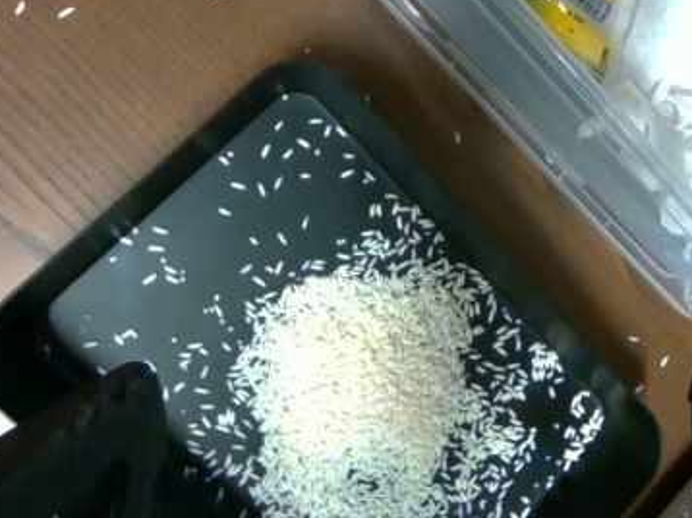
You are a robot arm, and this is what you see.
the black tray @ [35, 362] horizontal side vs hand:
left
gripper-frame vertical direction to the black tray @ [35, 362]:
down
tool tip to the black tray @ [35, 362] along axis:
5 inches
